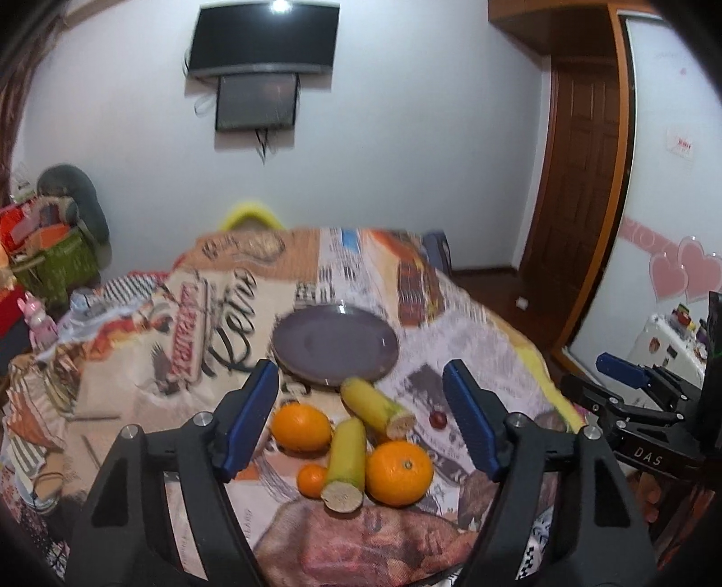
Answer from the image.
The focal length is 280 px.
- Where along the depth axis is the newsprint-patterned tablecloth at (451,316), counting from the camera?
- I'd say 527mm.
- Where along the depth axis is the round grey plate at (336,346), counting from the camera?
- I'd say 424mm.
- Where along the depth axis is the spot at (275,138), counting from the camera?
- I'd say 1197mm.
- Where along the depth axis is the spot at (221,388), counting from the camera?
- I'd say 323mm.
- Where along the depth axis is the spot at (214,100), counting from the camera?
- I'd say 978mm.
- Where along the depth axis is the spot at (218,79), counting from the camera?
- I'd say 902mm.
